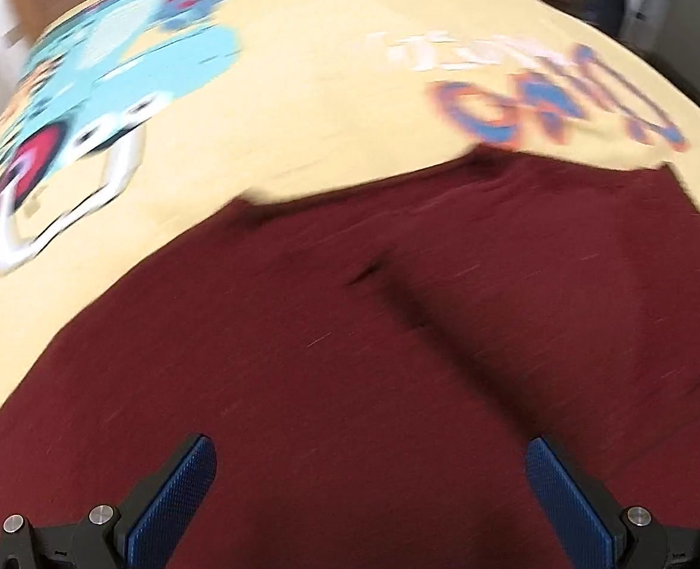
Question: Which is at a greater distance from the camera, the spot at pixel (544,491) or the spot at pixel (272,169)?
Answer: spot at pixel (272,169)

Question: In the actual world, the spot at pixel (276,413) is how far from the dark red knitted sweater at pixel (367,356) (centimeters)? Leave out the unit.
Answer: 5.5

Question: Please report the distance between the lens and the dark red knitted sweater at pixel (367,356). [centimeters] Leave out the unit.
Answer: 18.9

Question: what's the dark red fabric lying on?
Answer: a pale yellow sheet with cartoon prints

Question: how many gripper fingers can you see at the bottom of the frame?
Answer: two

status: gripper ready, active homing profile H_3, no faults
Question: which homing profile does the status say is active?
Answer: The active homing profile is H_3.

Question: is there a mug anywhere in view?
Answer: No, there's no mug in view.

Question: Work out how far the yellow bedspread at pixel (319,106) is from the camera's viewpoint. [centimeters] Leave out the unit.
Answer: 32.2

